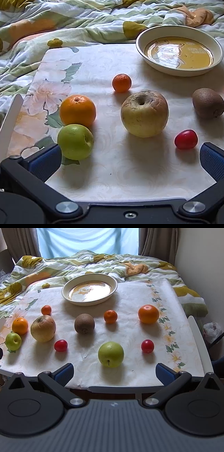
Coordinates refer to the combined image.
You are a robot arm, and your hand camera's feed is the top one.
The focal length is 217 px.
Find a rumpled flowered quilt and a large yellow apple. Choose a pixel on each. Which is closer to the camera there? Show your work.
Rumpled flowered quilt: at (15, 33), depth ~ 88.9 cm
Large yellow apple: at (144, 113), depth ~ 29.1 cm
Depths: 29.1 < 88.9
Closer: large yellow apple
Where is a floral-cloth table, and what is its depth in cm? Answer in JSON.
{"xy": [153, 171], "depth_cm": 28.6}
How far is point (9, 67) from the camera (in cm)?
79.3
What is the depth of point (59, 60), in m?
0.486
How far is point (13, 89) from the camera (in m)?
0.693
